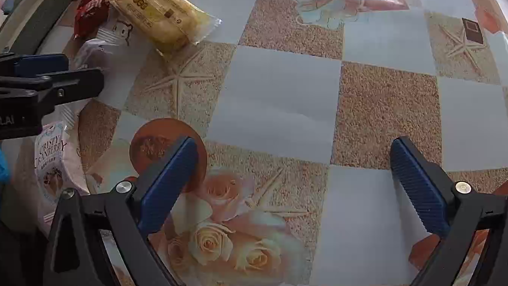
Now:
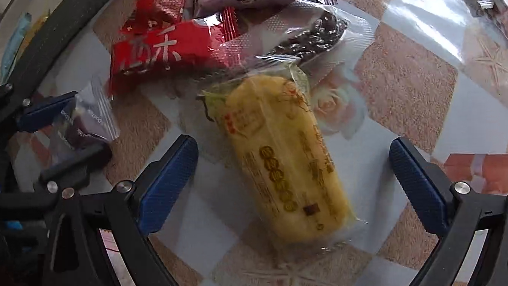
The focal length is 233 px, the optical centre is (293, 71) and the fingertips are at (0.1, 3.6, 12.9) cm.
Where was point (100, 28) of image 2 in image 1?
[64, 22]
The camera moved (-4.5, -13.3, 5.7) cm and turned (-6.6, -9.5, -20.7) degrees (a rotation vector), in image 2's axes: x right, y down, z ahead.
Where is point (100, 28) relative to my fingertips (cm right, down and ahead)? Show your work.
Match in image 1: (64, 22)
Lens distortion: too large to triangulate
Depth by eye ~ 14.1 cm
Right of the camera ~ -16.0 cm
Down from the camera ~ -3.6 cm
Offset = (right, down, depth) - fingertips = (-16.0, -3.6, 14.1) - (0.1, 3.6, 12.9) = (-16.1, -7.2, 1.2) cm
Between the fingers? no
